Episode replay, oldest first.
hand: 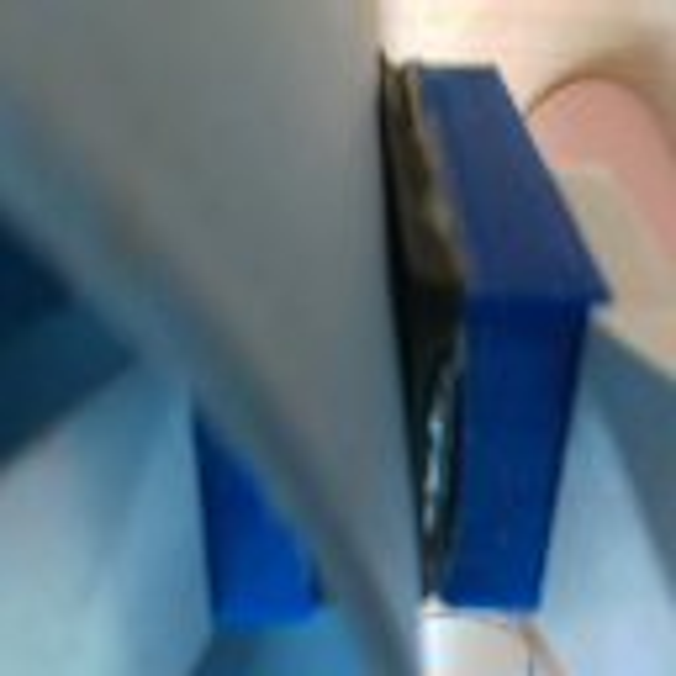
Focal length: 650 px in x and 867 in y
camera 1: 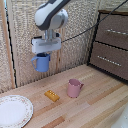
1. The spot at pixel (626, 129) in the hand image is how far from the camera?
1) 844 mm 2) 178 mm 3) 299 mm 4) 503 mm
3
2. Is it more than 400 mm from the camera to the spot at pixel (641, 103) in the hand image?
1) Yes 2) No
2
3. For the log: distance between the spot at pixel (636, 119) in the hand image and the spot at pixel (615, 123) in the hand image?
10 mm
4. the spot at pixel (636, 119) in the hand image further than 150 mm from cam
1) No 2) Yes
2
